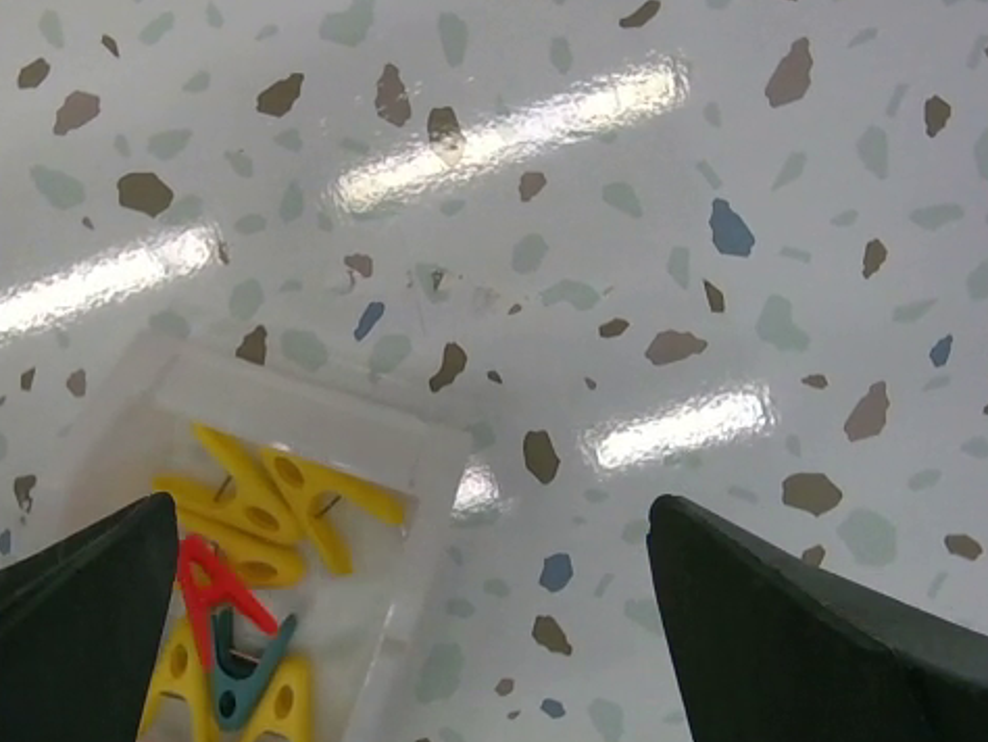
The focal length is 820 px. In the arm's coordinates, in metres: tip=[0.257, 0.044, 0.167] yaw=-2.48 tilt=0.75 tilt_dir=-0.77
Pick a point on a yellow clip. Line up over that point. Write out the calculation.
Yellow clip: pixel (284, 713)
Going straight down, the gripper lands at: (470, 409)
Gap right in the image ≈ -0.071 m
Gap up in the image ≈ -0.121 m
Image right, in the arm's axes = (cos(yaw), sin(yaw)) = (cos(-2.48), sin(-2.48)) = (-0.789, -0.614)
Image up, in the arm's axes = (-sin(yaw), cos(yaw)) = (0.614, -0.789)
Move = gap right · image right + gap up · image up = -0.071 · (-0.789, -0.614) + (-0.121) · (0.614, -0.789) = (-0.018, 0.139) m
Target = tip + move = (0.257, 0.044) + (-0.018, 0.139) = (0.239, 0.183) m
Length of the move = √((-0.018)² + 0.139²) = 0.140 m
Lined up to begin with (within 0.02 m)? 0.140 ≥ 0.02, so no
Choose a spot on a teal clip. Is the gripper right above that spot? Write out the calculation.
Teal clip: pixel (242, 678)
Going straight down, the gripper lands at: (470, 409)
Gap right in the image ≈ -0.087 m
Gap up in the image ≈ -0.105 m
Image right, in the arm's axes = (cos(yaw), sin(yaw)) = (cos(-2.48), sin(-2.48)) = (-0.789, -0.614)
Image up, in the arm's axes = (-sin(yaw), cos(yaw)) = (0.614, -0.789)
Move = gap right · image right + gap up · image up = -0.087 · (-0.789, -0.614) + (-0.105) · (0.614, -0.789) = (0.004, 0.136) m
Target = tip + move = (0.257, 0.044) + (0.004, 0.136) = (0.261, 0.180) m
Length of the move = √(0.004² + 0.136²) = 0.136 m
Lined up (within 0.02 m)? 0.136 ≥ 0.02, so no
